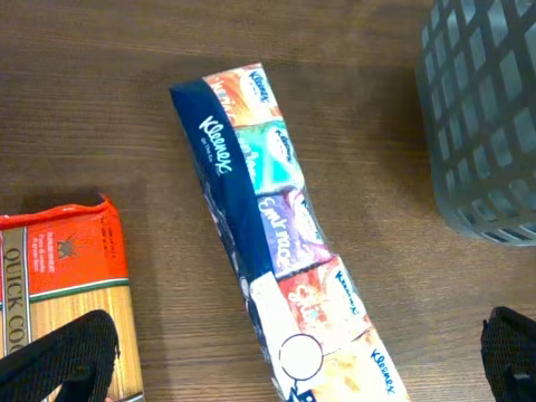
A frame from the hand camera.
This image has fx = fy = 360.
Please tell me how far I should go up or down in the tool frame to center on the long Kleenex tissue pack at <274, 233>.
Down by 4.9 cm.

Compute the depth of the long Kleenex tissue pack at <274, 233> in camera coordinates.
Approximately 23.3 cm.

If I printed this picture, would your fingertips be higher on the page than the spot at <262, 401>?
Yes.

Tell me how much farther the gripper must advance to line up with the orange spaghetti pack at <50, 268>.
Approximately 12.3 cm.

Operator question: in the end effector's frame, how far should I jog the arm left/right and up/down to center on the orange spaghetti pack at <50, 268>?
Left by 17.0 cm; down by 7.2 cm.

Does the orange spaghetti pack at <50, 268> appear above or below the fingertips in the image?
Above.

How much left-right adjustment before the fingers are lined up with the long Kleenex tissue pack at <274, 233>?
Left by 2.1 cm.

